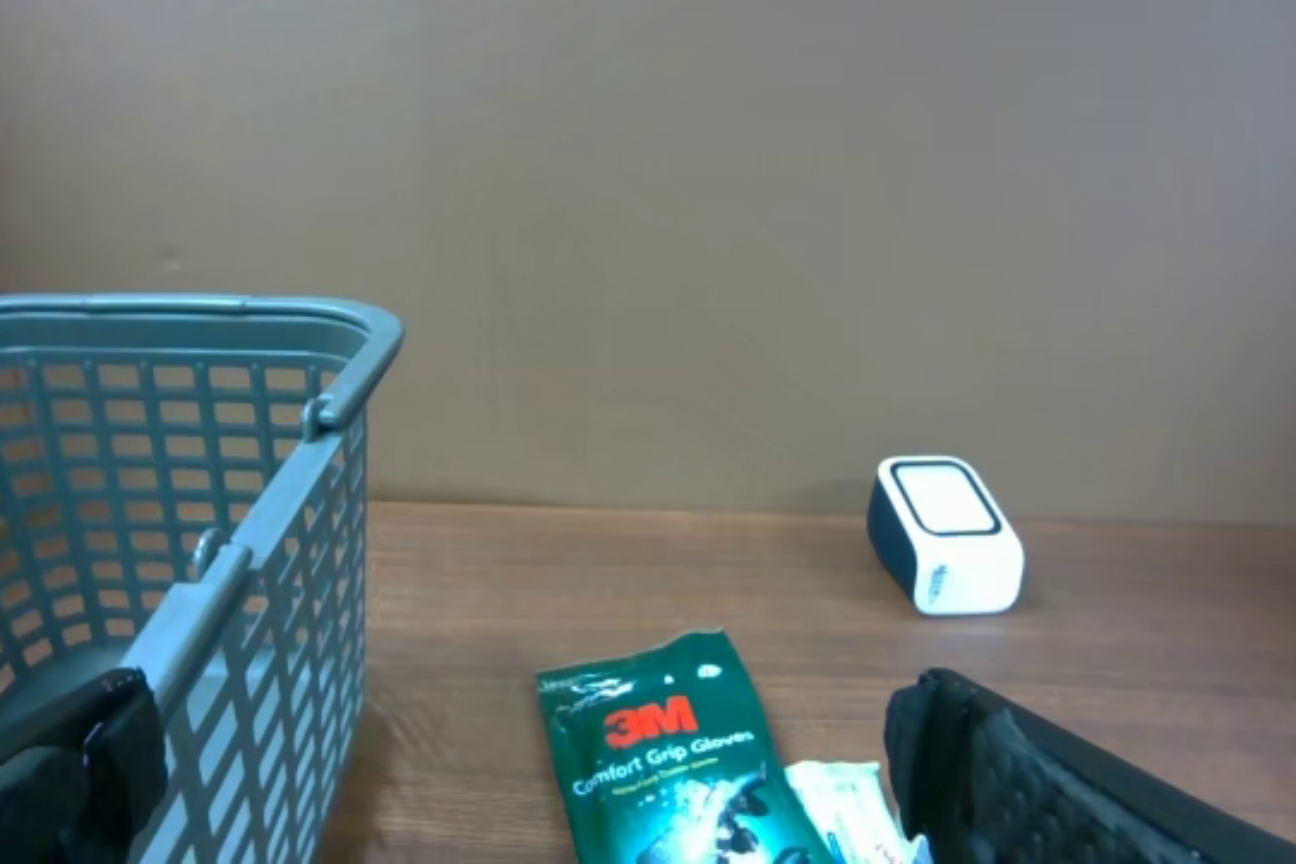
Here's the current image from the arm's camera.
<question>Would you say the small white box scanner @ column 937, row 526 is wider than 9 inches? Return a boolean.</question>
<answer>False</answer>
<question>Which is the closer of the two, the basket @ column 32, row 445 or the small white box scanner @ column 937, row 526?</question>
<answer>The basket</answer>
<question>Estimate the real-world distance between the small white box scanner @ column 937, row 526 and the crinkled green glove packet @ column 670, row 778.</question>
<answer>About 13.1 inches</answer>
